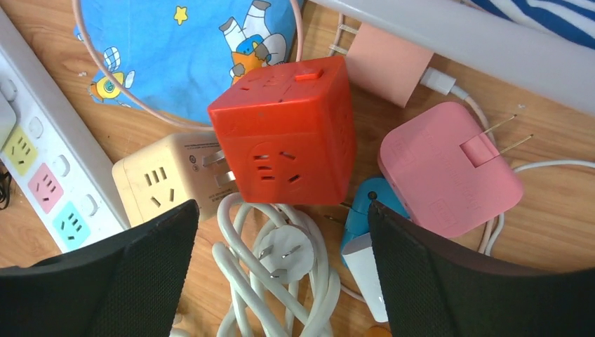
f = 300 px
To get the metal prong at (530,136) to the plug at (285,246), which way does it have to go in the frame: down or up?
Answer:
Down
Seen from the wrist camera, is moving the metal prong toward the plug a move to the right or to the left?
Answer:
Left
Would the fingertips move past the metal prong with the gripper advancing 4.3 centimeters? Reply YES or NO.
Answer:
YES
